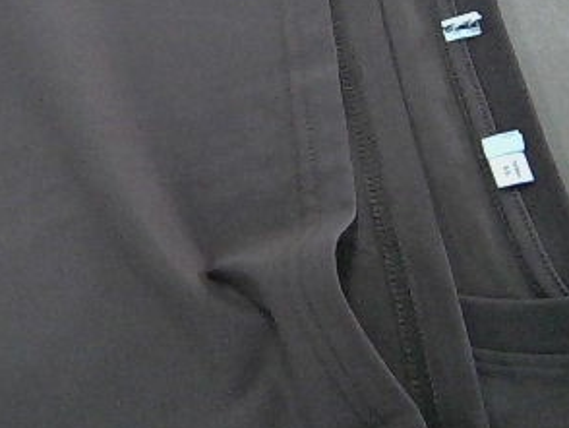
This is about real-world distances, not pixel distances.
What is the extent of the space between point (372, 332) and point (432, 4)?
12.5cm

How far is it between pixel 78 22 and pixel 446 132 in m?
0.171

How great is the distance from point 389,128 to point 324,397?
0.324ft

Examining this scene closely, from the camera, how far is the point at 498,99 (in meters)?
0.324

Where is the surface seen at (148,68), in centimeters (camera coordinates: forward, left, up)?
(37.0, 5.7, 6.1)

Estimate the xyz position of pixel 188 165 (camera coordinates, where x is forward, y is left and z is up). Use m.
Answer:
(0.352, 0.038, 0.019)

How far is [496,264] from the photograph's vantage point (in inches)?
12.15

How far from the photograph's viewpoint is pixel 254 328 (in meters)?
0.326

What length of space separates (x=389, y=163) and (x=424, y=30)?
55 mm

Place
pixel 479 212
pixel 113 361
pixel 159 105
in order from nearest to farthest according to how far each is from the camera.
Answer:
pixel 479 212, pixel 113 361, pixel 159 105

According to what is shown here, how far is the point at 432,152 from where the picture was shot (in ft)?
1.067

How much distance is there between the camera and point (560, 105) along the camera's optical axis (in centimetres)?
31.9

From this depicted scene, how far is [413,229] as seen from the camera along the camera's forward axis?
31.9 cm

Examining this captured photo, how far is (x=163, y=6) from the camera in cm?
37.7

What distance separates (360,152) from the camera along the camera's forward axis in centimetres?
33.3

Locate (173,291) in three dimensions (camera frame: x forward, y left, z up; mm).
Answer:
(338, 42, -29)

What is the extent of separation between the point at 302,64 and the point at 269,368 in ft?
0.382

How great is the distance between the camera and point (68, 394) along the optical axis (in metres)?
0.340

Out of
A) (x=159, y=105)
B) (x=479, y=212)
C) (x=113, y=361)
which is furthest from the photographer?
(x=159, y=105)

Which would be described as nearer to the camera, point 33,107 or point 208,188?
point 208,188

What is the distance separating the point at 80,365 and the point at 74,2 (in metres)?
0.161

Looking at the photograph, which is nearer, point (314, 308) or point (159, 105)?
point (314, 308)
